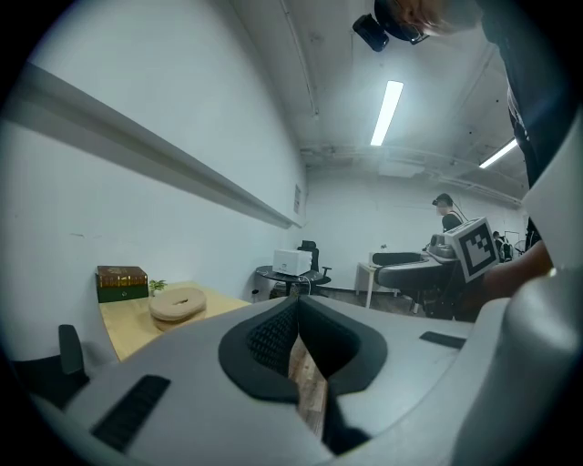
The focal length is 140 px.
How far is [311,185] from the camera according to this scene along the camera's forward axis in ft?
12.205

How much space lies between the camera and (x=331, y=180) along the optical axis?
3.608 meters

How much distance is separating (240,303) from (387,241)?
3664 mm

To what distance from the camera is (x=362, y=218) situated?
10.963 feet

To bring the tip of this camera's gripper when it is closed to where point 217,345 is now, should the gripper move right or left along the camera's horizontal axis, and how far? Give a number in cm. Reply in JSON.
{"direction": "left", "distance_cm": 4.4}

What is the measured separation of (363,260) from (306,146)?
3.069m

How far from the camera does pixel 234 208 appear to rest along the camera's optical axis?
126.1 cm

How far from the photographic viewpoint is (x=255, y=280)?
1.715 m

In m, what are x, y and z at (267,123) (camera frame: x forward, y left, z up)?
(1.380, 0.316, 1.292)

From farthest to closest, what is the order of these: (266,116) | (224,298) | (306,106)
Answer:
(306,106)
(266,116)
(224,298)

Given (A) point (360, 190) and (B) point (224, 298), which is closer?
(B) point (224, 298)

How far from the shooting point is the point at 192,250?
83.4cm

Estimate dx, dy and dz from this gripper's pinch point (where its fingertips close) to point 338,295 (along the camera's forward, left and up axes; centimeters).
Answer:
(280.8, -101.7, -142.6)

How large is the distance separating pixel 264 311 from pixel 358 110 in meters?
2.769

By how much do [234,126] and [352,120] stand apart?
2107 millimetres

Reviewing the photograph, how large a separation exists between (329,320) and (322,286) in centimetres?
366.4

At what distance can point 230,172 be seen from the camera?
942 mm

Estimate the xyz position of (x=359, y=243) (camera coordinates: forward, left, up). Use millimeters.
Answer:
(3302, -1668, -311)

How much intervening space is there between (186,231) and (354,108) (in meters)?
2.729

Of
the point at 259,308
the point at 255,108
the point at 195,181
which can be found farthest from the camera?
the point at 255,108

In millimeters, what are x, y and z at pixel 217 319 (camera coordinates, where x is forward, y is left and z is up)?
(71, 48, -55)

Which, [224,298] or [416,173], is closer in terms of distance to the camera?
[224,298]

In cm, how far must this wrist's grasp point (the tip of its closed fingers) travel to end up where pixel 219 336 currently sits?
7.2

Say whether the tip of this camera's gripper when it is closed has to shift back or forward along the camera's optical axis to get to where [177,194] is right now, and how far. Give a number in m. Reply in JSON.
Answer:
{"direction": "forward", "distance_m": 0.579}

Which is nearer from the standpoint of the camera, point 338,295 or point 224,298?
point 224,298

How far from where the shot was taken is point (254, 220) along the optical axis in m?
1.632

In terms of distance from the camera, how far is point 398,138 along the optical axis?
2.086 meters
